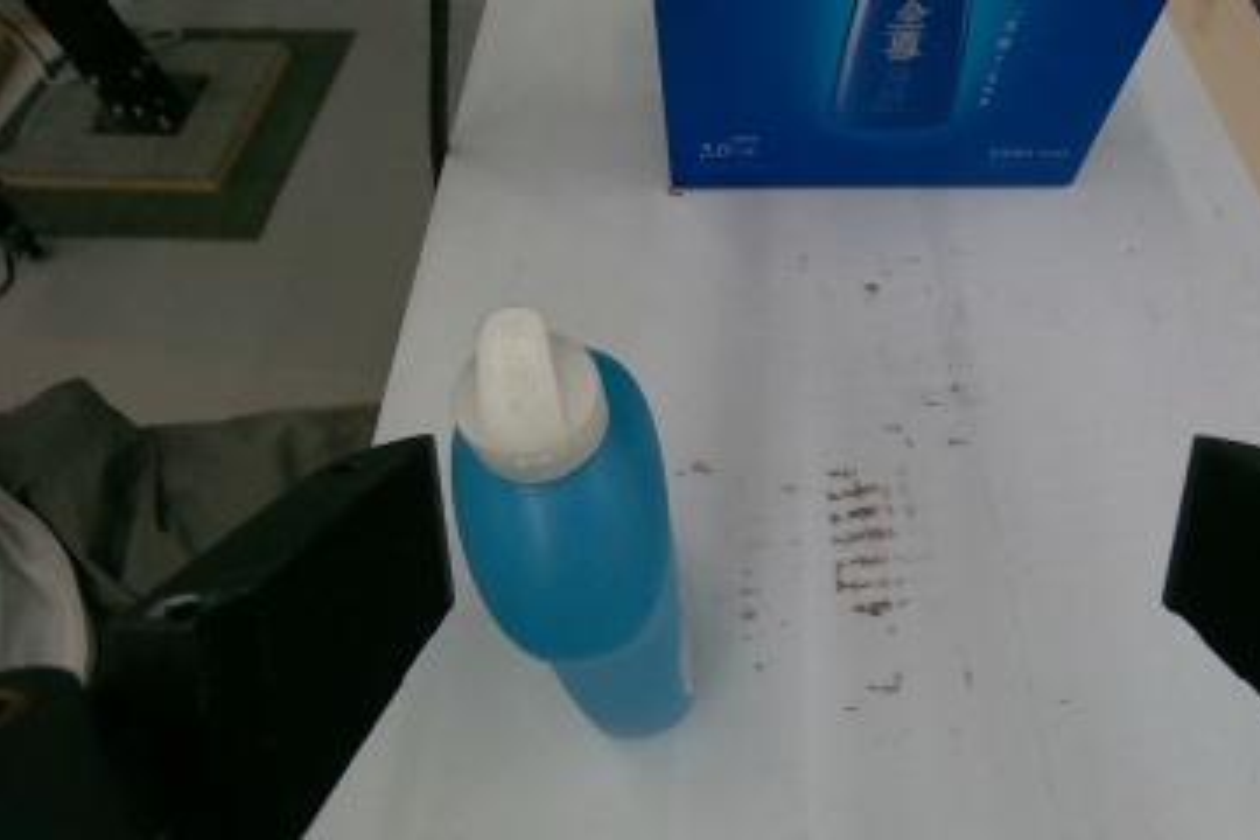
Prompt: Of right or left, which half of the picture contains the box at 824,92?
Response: right

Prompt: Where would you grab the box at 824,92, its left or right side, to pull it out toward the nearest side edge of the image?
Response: right

